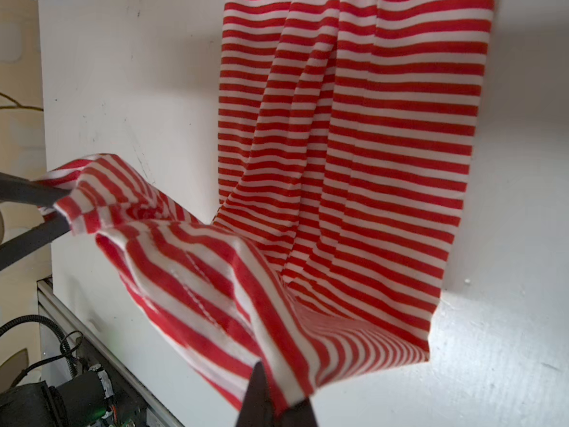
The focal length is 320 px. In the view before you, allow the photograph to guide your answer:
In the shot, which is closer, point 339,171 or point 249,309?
point 249,309

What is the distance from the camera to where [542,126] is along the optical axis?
0.507ft

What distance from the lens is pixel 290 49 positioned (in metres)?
0.219

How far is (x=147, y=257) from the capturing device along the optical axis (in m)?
0.121

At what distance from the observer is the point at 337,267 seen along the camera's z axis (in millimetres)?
220

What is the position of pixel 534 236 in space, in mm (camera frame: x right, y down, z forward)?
(122, 10, 163)

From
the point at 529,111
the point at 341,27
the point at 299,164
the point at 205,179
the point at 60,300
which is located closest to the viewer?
the point at 529,111

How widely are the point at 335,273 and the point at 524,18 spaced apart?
16.3cm

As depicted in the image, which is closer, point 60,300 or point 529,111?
point 529,111

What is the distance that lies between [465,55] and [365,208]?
0.311 ft

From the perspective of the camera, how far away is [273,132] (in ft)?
0.759

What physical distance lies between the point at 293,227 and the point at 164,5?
0.251m

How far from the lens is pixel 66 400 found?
0.436 metres

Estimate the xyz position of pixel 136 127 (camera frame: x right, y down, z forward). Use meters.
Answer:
(-0.173, -0.095, 0.366)

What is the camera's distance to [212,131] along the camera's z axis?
11.39 inches

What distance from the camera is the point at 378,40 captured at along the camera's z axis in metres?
0.191

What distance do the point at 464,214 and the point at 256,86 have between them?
0.542ft

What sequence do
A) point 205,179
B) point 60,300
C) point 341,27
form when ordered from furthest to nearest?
point 60,300, point 205,179, point 341,27

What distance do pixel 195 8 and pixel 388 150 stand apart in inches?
8.58

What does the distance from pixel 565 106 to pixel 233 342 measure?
17.3 cm

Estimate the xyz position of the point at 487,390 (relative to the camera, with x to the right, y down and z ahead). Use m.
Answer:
(0.111, 0.091, 0.187)

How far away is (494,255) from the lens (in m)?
0.174

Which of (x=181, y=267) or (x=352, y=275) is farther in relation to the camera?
(x=352, y=275)
